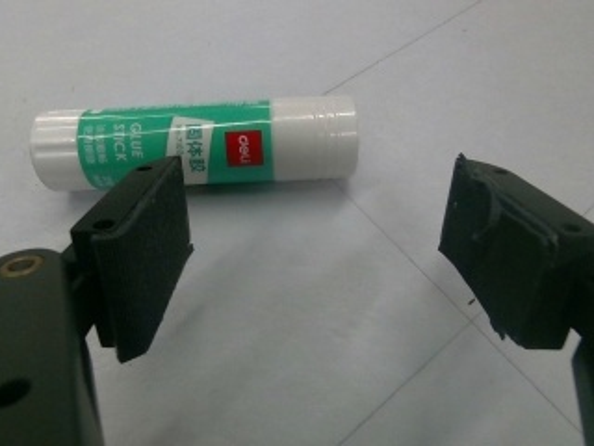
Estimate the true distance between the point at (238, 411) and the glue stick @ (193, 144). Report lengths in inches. 3.0 in
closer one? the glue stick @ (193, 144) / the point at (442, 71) the glue stick @ (193, 144)
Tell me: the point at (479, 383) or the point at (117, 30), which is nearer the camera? the point at (479, 383)
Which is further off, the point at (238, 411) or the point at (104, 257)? the point at (238, 411)
